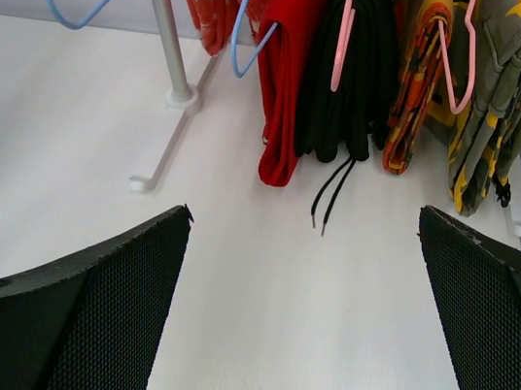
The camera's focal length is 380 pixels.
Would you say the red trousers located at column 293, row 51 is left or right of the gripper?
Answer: Left
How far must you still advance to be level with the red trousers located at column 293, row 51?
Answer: Roughly 23.1 centimeters
